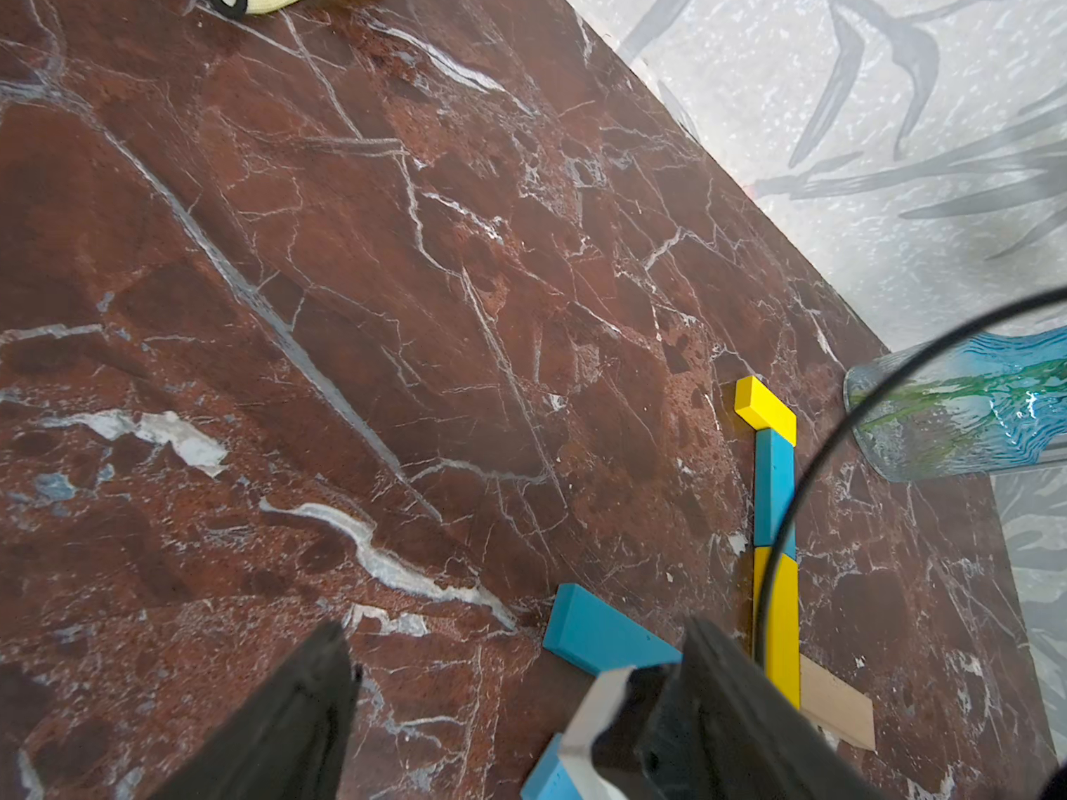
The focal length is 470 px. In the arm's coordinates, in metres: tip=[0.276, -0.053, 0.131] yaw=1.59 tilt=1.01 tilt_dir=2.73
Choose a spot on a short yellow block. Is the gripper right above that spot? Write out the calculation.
Short yellow block: pixel (766, 409)
Spot straight below the gripper: (345, 622)
Gap right in the image ~ 0.311 m
Gap up in the image ~ 0.138 m
Image right, in the arm's axes = (cos(yaw), sin(yaw)) = (cos(1.59), sin(1.59)) = (-0.019, 1.000)
Image up, in the arm's axes = (-sin(yaw), cos(yaw)) = (-1.000, -0.019)
Move = gap right * image right + gap up * image up = 0.311 * (-0.019, 1.000) + 0.138 * (-1.000, -0.019) = (-0.144, 0.308) m
New position = tip + move = (0.276, -0.053) + (-0.144, 0.308) = (0.132, 0.255) m
Distance to move = sqrt((-0.144)**2 + 0.308**2) = 0.340 m
Lined up (within 0.02 m)? 0.340 >= 0.02, so no
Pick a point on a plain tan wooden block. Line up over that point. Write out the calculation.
Plain tan wooden block: pixel (837, 710)
Spot straight below the gripper: (345, 622)
Gap right in the image ~ 0.333 m
Gap up in the image ~ -0.058 m
Image right, in the arm's axes = (cos(yaw), sin(yaw)) = (cos(1.59), sin(1.59)) = (-0.019, 1.000)
Image up, in the arm's axes = (-sin(yaw), cos(yaw)) = (-1.000, -0.019)
Move = gap right * image right + gap up * image up = 0.333 * (-0.019, 1.000) + (-0.058) * (-1.000, -0.019) = (0.052, 0.334) m
New position = tip + move = (0.276, -0.053) + (0.052, 0.334) = (0.328, 0.281) m
Distance to move = sqrt(0.052**2 + 0.334**2) = 0.338 m
Lined up before the move (within 0.02 m)? 0.338 >= 0.02, so no
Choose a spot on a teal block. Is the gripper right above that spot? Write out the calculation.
Teal block: pixel (774, 487)
Spot straight below the gripper: (345, 622)
Gap right in the image ~ 0.304 m
Gap up in the image ~ 0.079 m
Image right, in the arm's axes = (cos(yaw), sin(yaw)) = (cos(1.59), sin(1.59)) = (-0.019, 1.000)
Image up, in the arm's axes = (-sin(yaw), cos(yaw)) = (-1.000, -0.019)
Move = gap right * image right + gap up * image up = 0.304 * (-0.019, 1.000) + 0.079 * (-1.000, -0.019) = (-0.085, 0.302) m
New position = tip + move = (0.276, -0.053) + (-0.085, 0.302) = (0.191, 0.249) m
Distance to move = sqrt((-0.085)**2 + 0.302**2) = 0.314 m
Lined up (within 0.02 m)? 0.314 >= 0.02, so no
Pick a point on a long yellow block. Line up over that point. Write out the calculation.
Long yellow block: pixel (777, 613)
Spot straight below the gripper: (345, 622)
Gap right in the image ~ 0.279 m
Gap up in the image ~ -0.001 m
Image right, in the arm's axes = (cos(yaw), sin(yaw)) = (cos(1.59), sin(1.59)) = (-0.019, 1.000)
Image up, in the arm's axes = (-sin(yaw), cos(yaw)) = (-1.000, -0.019)
Move = gap right * image right + gap up * image up = 0.279 * (-0.019, 1.000) + (-0.001) * (-1.000, -0.019) = (-0.004, 0.279) m
New position = tip + move = (0.276, -0.053) + (-0.004, 0.279) = (0.272, 0.226) m
Distance to move = sqrt((-0.004)**2 + 0.279**2) = 0.279 m
Lined up before the move (within 0.02 m)? 0.279 >= 0.02, so no
